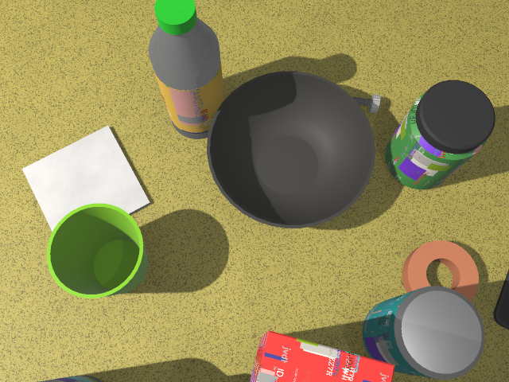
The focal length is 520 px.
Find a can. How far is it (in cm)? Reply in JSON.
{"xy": [425, 333], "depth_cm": 37.7}
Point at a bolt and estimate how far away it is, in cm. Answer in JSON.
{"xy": [370, 103], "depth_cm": 55.0}
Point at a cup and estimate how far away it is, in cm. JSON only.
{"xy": [97, 252], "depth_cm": 51.0}
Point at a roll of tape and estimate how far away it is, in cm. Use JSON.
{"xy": [447, 257], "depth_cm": 49.7}
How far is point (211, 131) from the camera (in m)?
0.493
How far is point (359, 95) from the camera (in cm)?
56.6
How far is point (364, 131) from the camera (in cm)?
50.2
